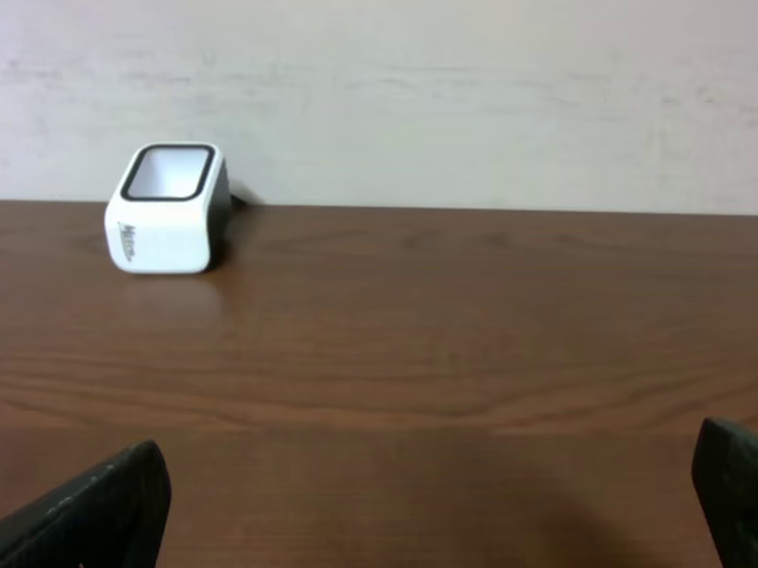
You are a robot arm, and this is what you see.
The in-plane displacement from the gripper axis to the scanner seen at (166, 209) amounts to 21.1 centimetres to the left and 4.9 centimetres down.
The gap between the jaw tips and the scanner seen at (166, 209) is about 40.7 centimetres.
